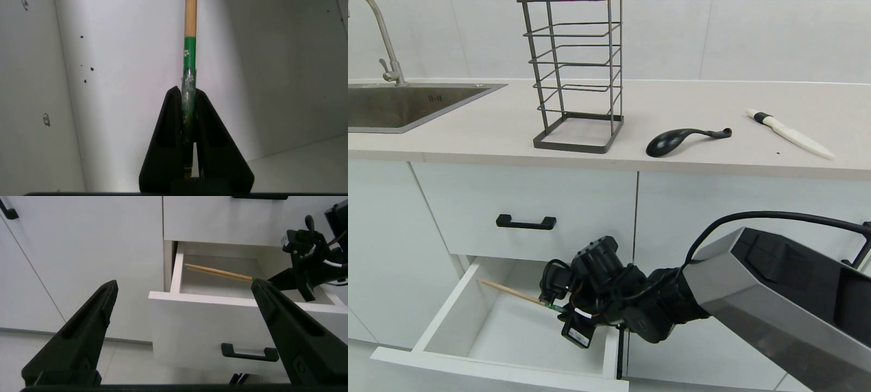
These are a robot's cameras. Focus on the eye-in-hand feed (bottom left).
Which is at a greater distance from the camera, the spot at (113,377) or the spot at (169,264)? -> spot at (113,377)
Report the depth value at the spot at (77,296). (in centimeters) -> 56.0
Estimate the camera's range to the spot at (121,241). (in centimeters) -> 42.7
Find the depth of the spot at (133,317). (in centimeters) -> 59.6
Give me the range from the camera to the spot at (125,255). (in centimeters) -> 45.1
